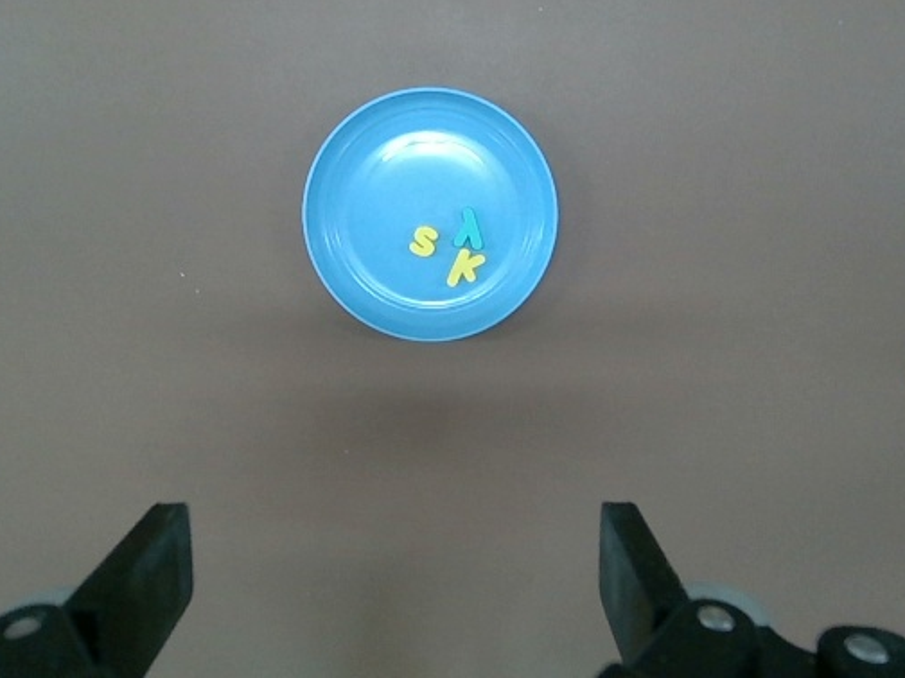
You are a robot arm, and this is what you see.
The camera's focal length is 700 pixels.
The forward offset of the blue plate @ x=430, y=183 from the gripper's fingertips along the tool axis is 39.8 centimeters.
The in-plane displacement between the gripper axis and the blue plate @ x=430, y=183 amounts to 0.0 centimeters to the right and 8.5 centimeters up.
